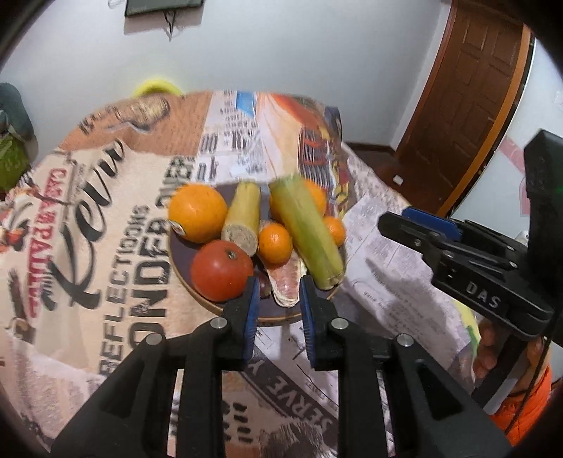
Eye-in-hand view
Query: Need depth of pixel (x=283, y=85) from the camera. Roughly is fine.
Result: That's 115cm.
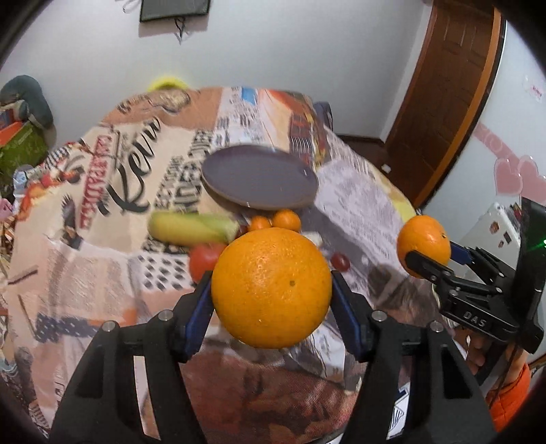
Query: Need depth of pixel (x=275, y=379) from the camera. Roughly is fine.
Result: That's 14cm.
